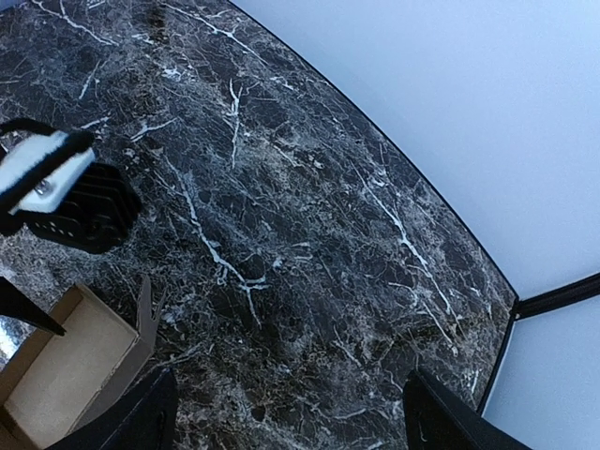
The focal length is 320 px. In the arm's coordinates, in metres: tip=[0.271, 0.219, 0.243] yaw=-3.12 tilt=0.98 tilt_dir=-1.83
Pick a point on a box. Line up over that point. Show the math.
Box: at (59, 382)
Going straight down, the gripper lands at: (202, 378)
Error right in the picture ~ -0.143 m
Error up in the picture ~ -0.026 m
Picture right, in the arm's axes = (cos(yaw), sin(yaw)) = (cos(-3.12), sin(-3.12)) = (-1.000, -0.022)
Picture up, in the arm's axes = (-sin(yaw), cos(yaw)) = (0.022, -1.000)
Move = error right * picture right + error up * picture up = -0.143 * (-1.000, -0.022) + (-0.026) * (0.022, -1.000) = (0.142, 0.029) m
Goal = tip + move = (0.271, 0.219) + (0.142, 0.029) = (0.413, 0.248) m
Distance to move = sqrt(0.142**2 + 0.029**2) = 0.145 m
Lined up already (within 0.02 m)? 0.145 >= 0.02, so no
